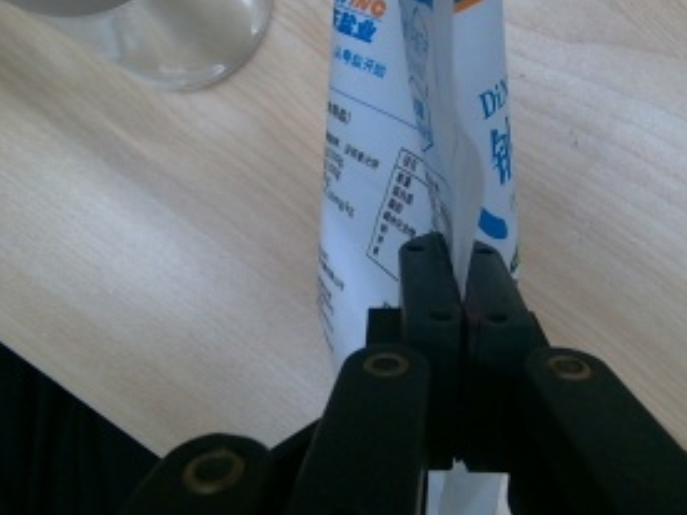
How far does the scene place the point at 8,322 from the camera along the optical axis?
255 mm

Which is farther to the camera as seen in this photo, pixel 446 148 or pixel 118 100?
pixel 118 100

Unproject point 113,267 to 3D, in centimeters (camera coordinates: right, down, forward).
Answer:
(-10.0, 0.4, 24.8)

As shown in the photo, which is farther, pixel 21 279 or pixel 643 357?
pixel 21 279

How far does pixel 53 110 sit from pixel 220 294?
0.358ft

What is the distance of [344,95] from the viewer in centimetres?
14.1

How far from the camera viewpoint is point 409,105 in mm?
128

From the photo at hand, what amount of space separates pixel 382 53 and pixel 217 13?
10.0 cm

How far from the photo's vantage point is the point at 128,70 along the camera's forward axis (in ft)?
0.723

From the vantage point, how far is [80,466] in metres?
0.320

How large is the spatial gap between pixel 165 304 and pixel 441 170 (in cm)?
17.1

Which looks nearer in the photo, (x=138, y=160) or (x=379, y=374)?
(x=379, y=374)

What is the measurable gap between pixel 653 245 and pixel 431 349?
181 mm

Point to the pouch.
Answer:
(421,125)

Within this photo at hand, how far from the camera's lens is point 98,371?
9.82 inches

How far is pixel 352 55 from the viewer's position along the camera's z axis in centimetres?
13.3

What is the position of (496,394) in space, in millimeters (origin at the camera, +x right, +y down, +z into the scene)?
(23, 21, 79)

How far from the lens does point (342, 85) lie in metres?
0.140
